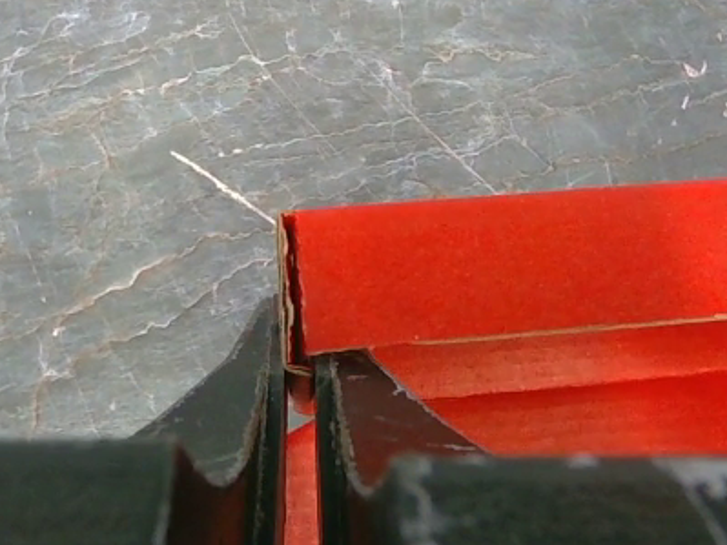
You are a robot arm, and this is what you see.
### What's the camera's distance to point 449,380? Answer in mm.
The camera is 164 millimeters from point 449,380.

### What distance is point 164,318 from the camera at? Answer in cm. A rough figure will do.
Its depth is about 28 centimeters.

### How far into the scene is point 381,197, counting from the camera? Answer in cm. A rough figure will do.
30 centimeters, roughly.

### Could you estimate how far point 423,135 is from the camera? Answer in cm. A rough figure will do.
It's about 31 centimeters away.

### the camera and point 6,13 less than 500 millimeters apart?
Yes.

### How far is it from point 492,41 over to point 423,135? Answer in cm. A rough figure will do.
The distance is about 6 centimeters.

